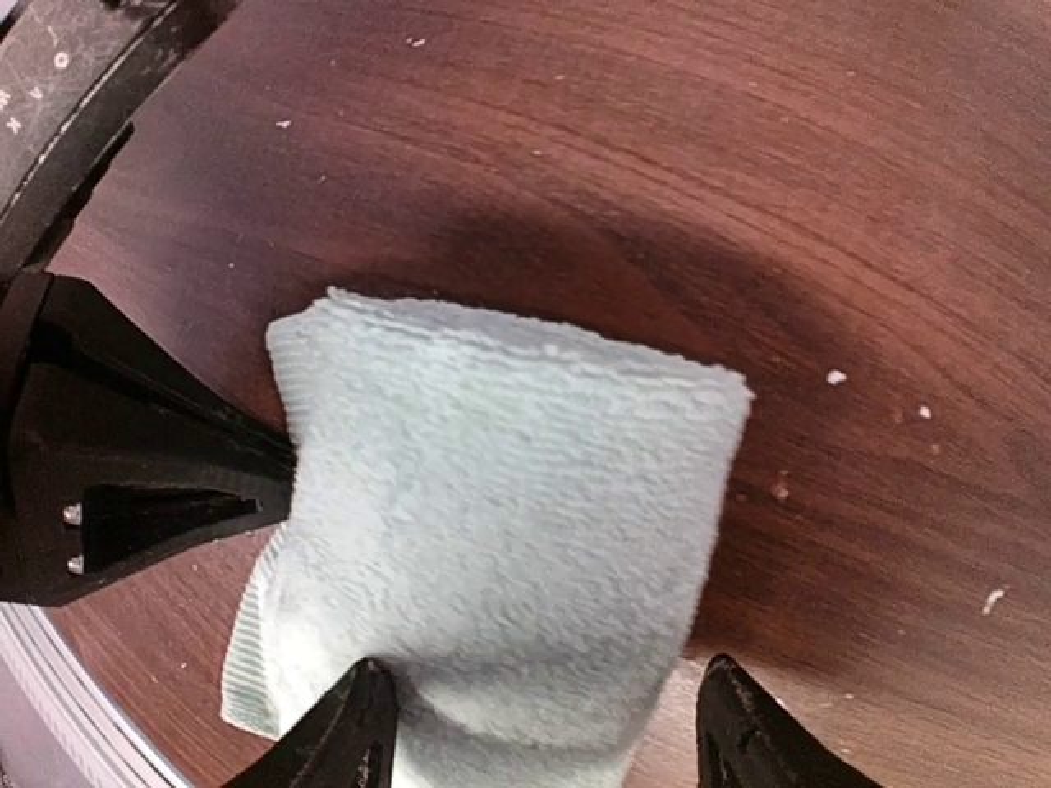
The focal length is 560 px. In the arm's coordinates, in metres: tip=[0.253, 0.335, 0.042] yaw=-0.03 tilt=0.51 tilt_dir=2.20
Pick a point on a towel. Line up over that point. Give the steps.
Towel: at (501, 526)
Spot straight below the gripper: (549, 679)
Offset right in the picture ≈ -0.009 m
Offset up in the picture ≈ 0.030 m
Picture right, in the arm's axes = (cos(yaw), sin(yaw)) = (cos(-0.03), sin(-0.03)) = (1.000, -0.030)
Picture up, in the arm's axes = (-sin(yaw), cos(yaw)) = (0.030, 1.000)
Move = offset right · picture right + offset up · picture up = -0.009 · (1.000, -0.030) + 0.030 · (0.030, 1.000) = (-0.008, 0.030) m
Target = tip + move = (0.253, 0.335) + (-0.008, 0.030) = (0.245, 0.365) m
Distance to move = √((-0.008)² + 0.030²) = 0.031 m
Lined up before the move (within 0.02 m)? 0.031 ≥ 0.02, so no
